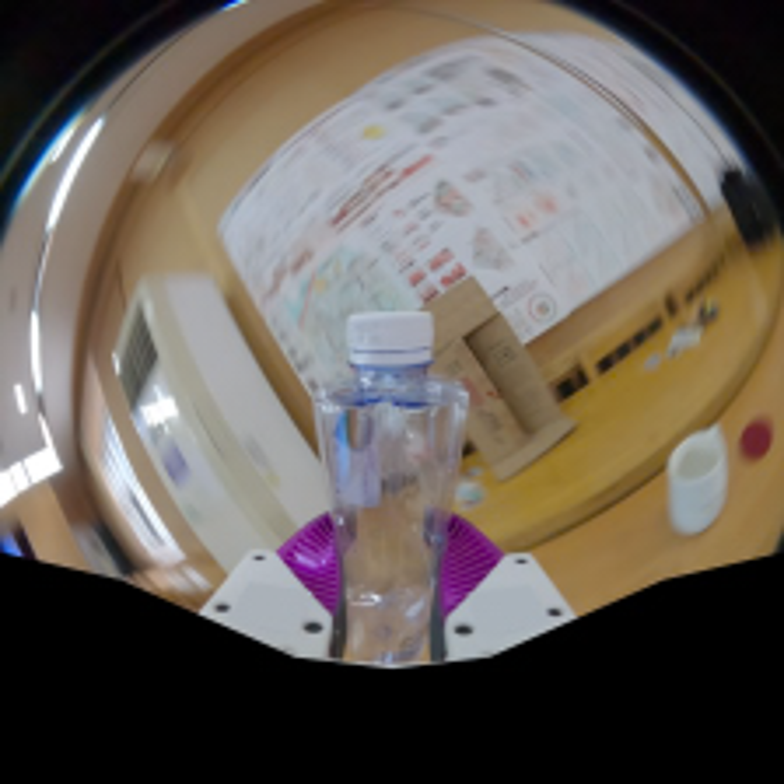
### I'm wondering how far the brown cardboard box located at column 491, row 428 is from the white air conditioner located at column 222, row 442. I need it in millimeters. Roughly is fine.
714

